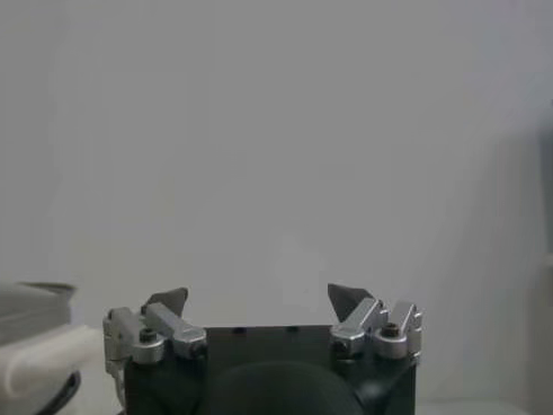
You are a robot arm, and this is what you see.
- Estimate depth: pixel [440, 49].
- 64.8 centimeters
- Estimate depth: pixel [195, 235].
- 59.0 centimeters
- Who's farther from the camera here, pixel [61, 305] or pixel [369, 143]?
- pixel [369, 143]
